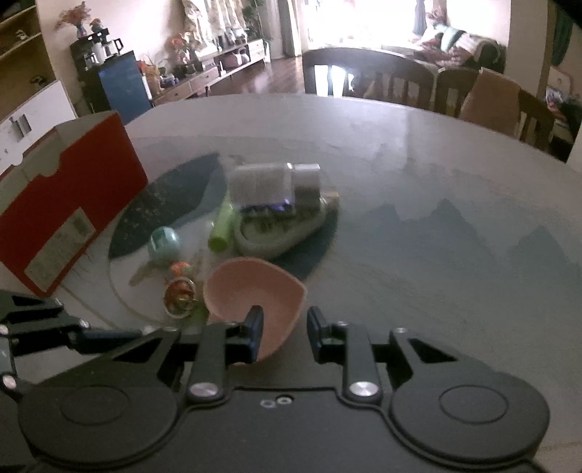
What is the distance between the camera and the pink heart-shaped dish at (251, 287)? Approximately 6.6 in.
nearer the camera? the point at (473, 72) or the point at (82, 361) The point at (82, 361).
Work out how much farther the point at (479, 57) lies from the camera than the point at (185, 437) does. Approximately 38.6 in.
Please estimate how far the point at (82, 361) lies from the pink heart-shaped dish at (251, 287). Approximately 6.6 in.
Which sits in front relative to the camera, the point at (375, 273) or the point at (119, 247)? The point at (375, 273).
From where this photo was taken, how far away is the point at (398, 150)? Approximately 11.7 in.
